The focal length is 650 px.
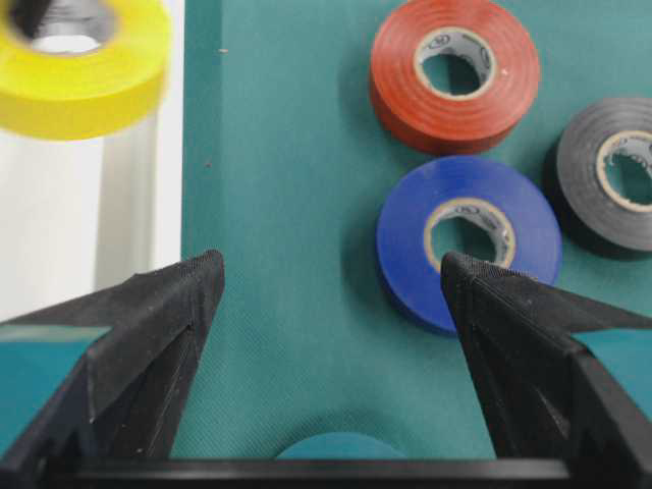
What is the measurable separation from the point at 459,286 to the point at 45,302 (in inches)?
7.46

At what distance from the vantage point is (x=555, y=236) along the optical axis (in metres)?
0.267

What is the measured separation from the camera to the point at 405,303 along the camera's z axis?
0.843ft

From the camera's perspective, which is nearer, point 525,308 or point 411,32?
point 525,308

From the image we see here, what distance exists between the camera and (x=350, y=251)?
281 millimetres

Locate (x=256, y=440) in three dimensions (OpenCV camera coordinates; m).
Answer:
(-0.023, 0.079, 0.256)

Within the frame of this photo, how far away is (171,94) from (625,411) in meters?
0.212

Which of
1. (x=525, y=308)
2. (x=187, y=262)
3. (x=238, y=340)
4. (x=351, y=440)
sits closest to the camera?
(x=525, y=308)

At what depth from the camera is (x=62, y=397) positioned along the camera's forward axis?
9.1 cm

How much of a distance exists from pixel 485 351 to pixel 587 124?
184mm

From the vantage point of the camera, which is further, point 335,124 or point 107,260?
point 335,124

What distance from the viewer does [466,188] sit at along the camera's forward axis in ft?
0.893

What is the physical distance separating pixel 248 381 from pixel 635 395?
0.637ft

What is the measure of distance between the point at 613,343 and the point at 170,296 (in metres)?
0.081

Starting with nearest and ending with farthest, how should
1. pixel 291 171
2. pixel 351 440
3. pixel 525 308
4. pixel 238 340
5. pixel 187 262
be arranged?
pixel 525 308 < pixel 187 262 < pixel 351 440 < pixel 238 340 < pixel 291 171

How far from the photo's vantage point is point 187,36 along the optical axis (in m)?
0.306

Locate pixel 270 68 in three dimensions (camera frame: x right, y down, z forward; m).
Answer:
(-0.021, -0.080, 0.304)

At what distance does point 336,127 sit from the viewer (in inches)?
11.70

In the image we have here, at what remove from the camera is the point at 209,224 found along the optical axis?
281 mm

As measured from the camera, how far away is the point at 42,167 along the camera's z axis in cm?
28.5

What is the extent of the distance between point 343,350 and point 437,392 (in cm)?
4.2

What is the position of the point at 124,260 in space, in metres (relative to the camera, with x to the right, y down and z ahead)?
(-0.081, 0.009, 0.275)

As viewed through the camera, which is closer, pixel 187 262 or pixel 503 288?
pixel 503 288
